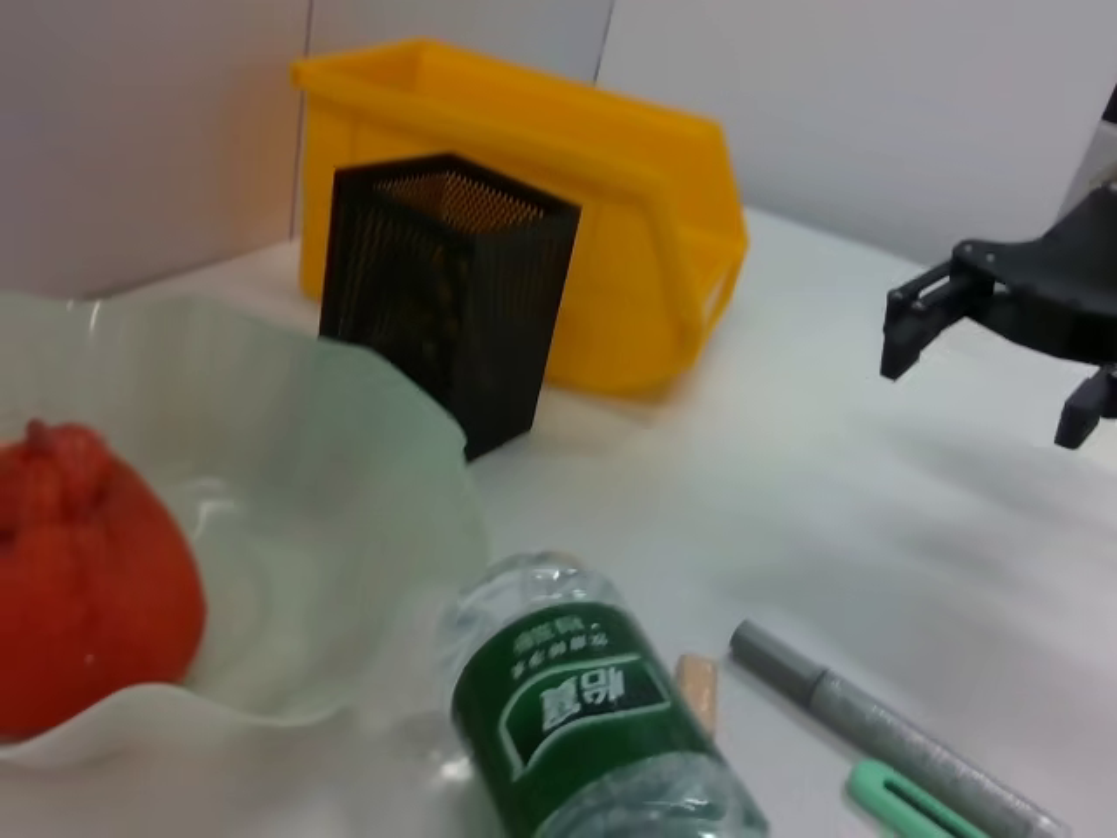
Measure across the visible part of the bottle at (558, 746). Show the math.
Actual span ≈ 5.3 cm
Edge pixels: (487, 793), (667, 676)
Span in pixels = √((667 − 487)² + (793 − 676)²) = 215 px
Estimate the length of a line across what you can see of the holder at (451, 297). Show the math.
Actual span ≈ 9.7 cm
Edge pixels: (325, 276), (553, 328)
Span in pixels = √((553 − 325)² + (328 − 276)²) = 234 px
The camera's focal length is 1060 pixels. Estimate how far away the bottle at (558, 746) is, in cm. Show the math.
Depth = focal length × actual span ÷ span in pixels = 1060 × 5.3 ÷ 215 = 26.1 cm
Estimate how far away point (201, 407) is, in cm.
40.4
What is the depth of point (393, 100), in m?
0.486
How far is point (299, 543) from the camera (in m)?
0.380
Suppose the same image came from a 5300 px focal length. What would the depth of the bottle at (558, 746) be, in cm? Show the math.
Depth = focal length × actual span ÷ span in pixels = 5300 × 5.3 ÷ 215 = 130.7 cm
